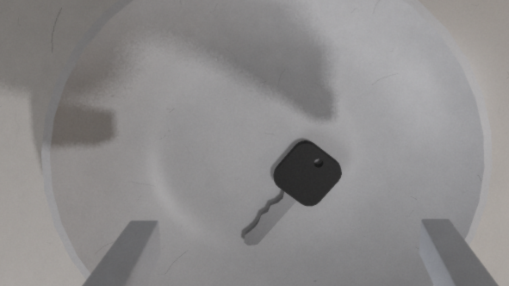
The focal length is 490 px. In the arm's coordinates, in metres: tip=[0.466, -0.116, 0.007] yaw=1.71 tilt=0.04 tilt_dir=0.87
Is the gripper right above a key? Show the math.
Key: at (297, 185)
Where the gripper would land: (286, 149)
Offset right in the picture ≈ 0.005 m
Offset up in the picture ≈ -0.015 m
Picture right, in the arm's axes = (cos(yaw), sin(yaw)) = (cos(1.71), sin(1.71)) = (-0.139, 0.990)
Picture up, in the arm's axes = (-sin(yaw), cos(yaw)) = (-0.990, -0.139)
Move = offset right * picture right + offset up * picture up = 0.005 * (-0.139, 0.990) + (-0.015) * (-0.990, -0.139) = (0.014, 0.007) m
Goal = tip + move = (0.466, -0.116) + (0.014, 0.007) = (0.480, -0.109) m
Length of the move = sqrt(0.014^2 + 0.007^2) = 0.016 m
Lined up (within 0.02 m)? 0.016 < 0.02, so yes
